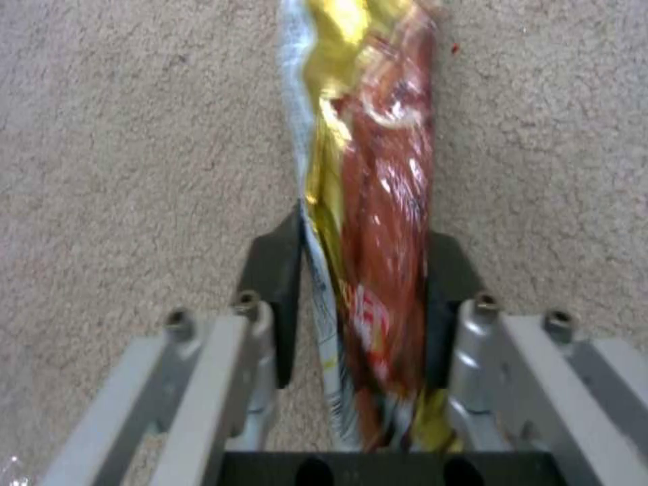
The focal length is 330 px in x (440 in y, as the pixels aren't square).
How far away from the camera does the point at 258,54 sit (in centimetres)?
14.7

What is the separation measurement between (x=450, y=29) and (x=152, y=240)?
14.0cm

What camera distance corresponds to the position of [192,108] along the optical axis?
14.8 centimetres

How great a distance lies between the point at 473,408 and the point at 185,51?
0.157 metres

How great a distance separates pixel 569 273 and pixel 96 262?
0.187 m

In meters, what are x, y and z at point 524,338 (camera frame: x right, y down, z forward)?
(0.043, 0.015, 0.071)

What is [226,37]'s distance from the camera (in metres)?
0.151

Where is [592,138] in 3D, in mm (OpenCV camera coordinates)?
(95, -28, 118)

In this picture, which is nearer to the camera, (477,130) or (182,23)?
(477,130)

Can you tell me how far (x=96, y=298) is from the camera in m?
0.143

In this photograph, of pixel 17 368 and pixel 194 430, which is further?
pixel 17 368

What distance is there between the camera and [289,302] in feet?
0.295

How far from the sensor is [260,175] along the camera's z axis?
13.9 cm

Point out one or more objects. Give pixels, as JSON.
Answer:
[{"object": "wrapper", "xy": [378, 169]}]

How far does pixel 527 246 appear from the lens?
0.385ft

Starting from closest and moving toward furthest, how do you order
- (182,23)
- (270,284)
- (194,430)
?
1. (194,430)
2. (270,284)
3. (182,23)

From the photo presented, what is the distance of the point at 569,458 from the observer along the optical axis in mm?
53

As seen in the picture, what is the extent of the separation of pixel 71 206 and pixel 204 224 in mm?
64
